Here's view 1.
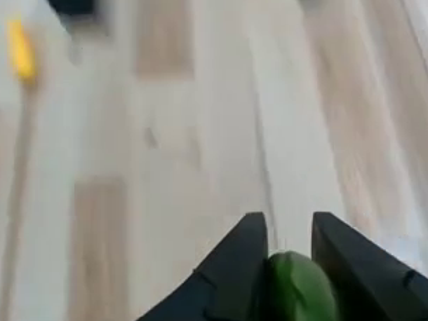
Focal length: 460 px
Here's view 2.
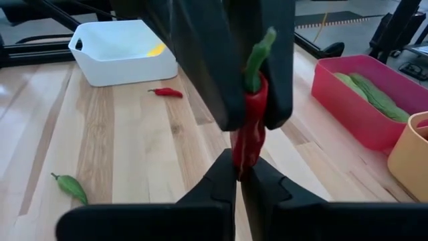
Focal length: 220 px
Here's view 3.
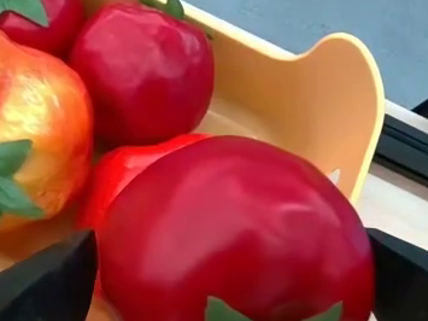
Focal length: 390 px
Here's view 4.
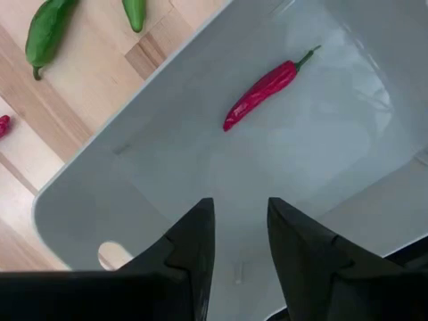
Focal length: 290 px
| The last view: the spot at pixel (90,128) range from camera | 0.201 meters |
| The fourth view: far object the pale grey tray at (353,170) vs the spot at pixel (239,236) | The spot at pixel (239,236) |
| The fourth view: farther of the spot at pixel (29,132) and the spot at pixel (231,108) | The spot at pixel (29,132) |
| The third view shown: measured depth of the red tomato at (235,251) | 0.080 meters |
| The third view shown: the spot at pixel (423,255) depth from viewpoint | 0.087 meters |
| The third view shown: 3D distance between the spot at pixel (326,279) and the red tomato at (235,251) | 0.020 meters |
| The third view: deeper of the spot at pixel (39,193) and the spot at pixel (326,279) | The spot at pixel (39,193) |
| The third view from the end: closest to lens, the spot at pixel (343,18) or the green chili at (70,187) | The green chili at (70,187) |
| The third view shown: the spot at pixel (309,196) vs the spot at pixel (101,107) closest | The spot at pixel (309,196) |
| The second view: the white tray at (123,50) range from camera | 0.518 meters |
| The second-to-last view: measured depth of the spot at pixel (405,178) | 0.236 meters |
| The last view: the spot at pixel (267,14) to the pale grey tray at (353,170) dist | 0.107 meters |
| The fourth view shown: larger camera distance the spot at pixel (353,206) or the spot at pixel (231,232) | The spot at pixel (231,232) |
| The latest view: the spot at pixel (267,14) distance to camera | 0.160 meters |
